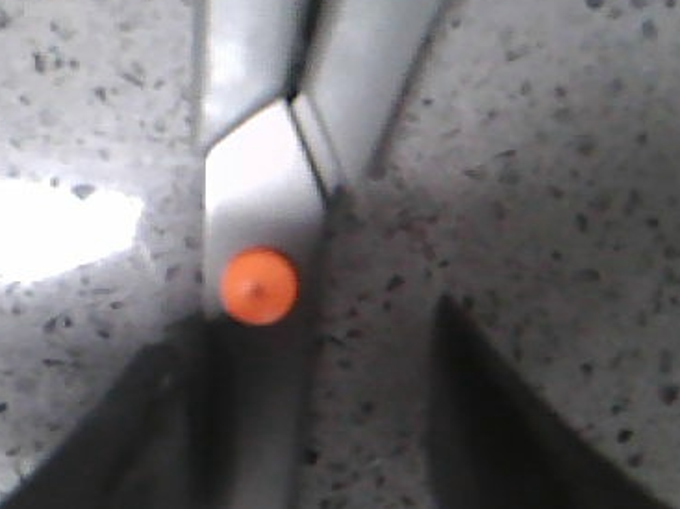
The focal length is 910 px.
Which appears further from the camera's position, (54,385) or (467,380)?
(54,385)

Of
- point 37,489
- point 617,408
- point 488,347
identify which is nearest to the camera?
point 37,489

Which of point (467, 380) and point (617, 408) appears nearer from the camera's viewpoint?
point (467, 380)

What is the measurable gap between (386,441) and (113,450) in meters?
0.053

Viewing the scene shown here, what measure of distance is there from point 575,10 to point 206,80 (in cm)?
4.9

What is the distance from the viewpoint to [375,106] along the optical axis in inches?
4.56

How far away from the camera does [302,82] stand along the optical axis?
11.5cm

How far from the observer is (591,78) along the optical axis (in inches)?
4.77

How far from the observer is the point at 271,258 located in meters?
0.117

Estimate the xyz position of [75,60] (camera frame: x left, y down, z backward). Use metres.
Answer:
(0.035, -0.026, -0.117)

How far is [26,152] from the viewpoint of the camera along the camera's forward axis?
0.120 meters

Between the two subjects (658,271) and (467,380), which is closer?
(467,380)

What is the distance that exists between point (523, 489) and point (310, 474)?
0.055 metres

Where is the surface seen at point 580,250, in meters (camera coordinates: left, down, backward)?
(-0.033, -0.001, -0.127)

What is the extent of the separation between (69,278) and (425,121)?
5.3cm

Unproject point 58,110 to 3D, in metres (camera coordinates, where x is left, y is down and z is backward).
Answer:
(0.038, -0.019, -0.119)

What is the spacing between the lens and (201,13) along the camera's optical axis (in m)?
0.112

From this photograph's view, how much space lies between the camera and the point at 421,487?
5.30 inches

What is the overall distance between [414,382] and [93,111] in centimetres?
5.8

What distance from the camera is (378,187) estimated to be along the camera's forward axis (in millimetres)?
123

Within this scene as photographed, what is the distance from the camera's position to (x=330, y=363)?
0.129 metres

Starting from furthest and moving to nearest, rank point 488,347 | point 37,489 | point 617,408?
point 617,408 > point 488,347 > point 37,489

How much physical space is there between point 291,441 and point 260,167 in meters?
0.039
